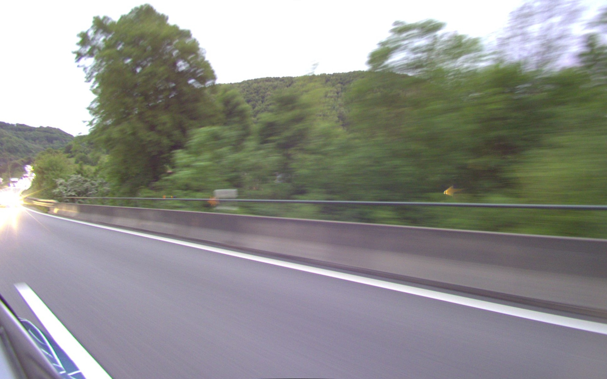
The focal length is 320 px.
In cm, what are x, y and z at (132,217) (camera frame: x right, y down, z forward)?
(-679, 116, 1290)

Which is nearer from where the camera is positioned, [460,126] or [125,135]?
[460,126]

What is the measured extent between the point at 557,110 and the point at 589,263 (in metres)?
24.0

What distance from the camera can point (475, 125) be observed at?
53.1 ft

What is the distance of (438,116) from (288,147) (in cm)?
914

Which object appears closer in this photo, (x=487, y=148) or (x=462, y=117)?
(x=462, y=117)

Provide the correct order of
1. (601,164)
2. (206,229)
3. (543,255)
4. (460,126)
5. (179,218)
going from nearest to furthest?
(543,255), (206,229), (179,218), (601,164), (460,126)

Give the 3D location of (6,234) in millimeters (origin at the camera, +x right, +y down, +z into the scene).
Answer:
(-11002, 1681, 11872)

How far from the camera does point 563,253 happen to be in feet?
12.7

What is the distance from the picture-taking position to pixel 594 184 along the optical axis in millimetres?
12174

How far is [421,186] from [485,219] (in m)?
3.77

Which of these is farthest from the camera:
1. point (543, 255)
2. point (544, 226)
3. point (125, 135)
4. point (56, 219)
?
point (125, 135)

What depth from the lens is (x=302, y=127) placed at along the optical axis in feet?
68.0

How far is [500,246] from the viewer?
4.31 meters

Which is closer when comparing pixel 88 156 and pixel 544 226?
pixel 544 226

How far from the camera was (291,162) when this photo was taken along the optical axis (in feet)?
72.4

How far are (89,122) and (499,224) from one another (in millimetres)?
36717

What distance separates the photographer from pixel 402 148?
1653cm

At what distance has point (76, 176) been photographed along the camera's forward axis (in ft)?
132

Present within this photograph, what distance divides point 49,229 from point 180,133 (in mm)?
15612

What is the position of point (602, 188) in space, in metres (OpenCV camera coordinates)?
(11.12, 0.01, 11.55)

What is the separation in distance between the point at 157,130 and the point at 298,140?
13277mm

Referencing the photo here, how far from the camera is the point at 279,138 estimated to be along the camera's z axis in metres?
20.4
